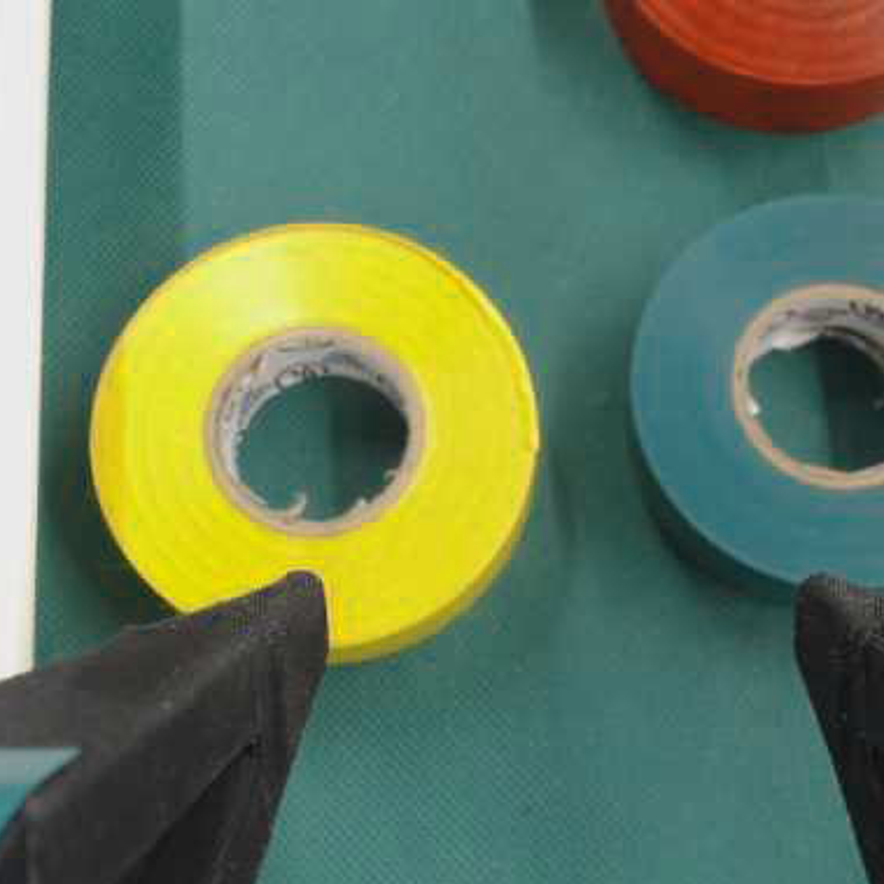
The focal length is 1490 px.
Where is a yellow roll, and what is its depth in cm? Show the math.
Position in the image: (285, 304)
Endpoints: (108, 361), (526, 503)
Size in the image = √((526 - 108)² + (503 - 361)²) = 441 px
Actual size ≈ 7.3 cm
Distance from the camera = focal length · actual size / size in the image = 1490 · 7.3 / 441 = 24.7 cm
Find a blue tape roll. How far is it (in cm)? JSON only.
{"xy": [866, 274], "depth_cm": 25.5}
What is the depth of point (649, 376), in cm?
25.0
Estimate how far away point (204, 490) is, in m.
0.242
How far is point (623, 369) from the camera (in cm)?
26.7
